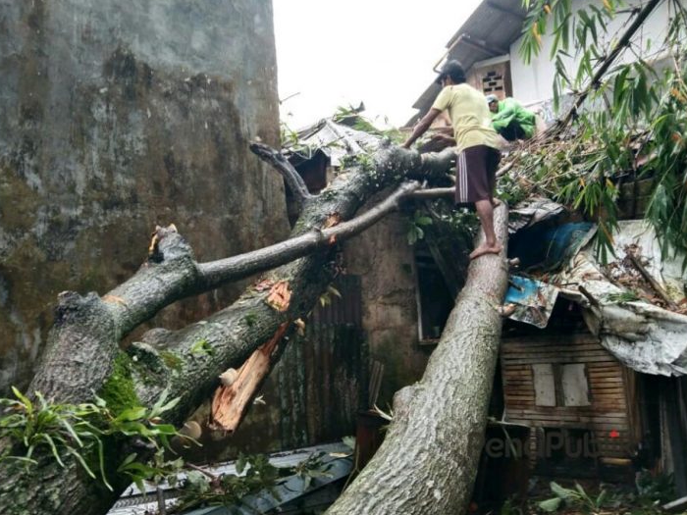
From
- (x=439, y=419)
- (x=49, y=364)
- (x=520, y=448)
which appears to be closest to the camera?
(x=49, y=364)

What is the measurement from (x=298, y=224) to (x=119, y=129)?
155 centimetres

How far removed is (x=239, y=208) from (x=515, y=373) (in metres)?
3.07

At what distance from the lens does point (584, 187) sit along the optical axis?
543 cm

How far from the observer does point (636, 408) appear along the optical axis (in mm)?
5470

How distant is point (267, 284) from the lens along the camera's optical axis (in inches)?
173

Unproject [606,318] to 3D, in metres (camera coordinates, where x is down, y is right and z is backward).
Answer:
(0.50, 2.15, -5.21)

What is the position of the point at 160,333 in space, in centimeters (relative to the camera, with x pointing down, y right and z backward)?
(44, -107, -370)

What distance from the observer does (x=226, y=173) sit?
17.8ft

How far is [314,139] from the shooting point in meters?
6.66

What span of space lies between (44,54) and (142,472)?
3276 mm

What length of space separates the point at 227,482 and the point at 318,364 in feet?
6.67

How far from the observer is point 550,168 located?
668cm

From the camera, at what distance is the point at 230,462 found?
4.77 m

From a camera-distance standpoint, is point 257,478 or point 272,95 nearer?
point 257,478

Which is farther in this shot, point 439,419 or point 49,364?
point 439,419

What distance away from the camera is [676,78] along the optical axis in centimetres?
432

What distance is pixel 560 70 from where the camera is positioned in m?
4.24

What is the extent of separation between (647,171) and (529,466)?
119 inches

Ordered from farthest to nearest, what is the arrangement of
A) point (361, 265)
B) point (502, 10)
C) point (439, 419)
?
point (502, 10) > point (361, 265) > point (439, 419)

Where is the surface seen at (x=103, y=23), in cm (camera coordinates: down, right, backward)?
(-181, -185, -483)

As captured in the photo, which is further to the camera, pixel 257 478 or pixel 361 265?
pixel 361 265

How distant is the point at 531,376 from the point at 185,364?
12.5 feet
